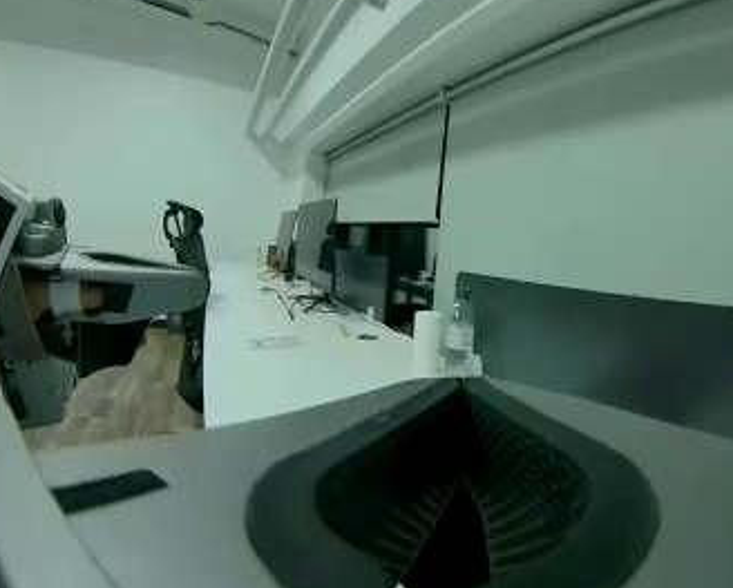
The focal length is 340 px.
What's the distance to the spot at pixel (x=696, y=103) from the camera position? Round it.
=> about 0.43 m
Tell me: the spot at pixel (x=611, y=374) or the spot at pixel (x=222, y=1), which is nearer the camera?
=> the spot at pixel (x=611, y=374)
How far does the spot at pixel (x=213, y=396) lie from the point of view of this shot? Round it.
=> about 0.70 m
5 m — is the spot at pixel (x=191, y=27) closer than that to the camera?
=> yep
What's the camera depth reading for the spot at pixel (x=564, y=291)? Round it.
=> about 0.56 m
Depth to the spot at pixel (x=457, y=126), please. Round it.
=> about 1.26 m
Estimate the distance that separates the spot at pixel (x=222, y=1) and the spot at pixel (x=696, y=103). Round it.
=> about 4.06 m
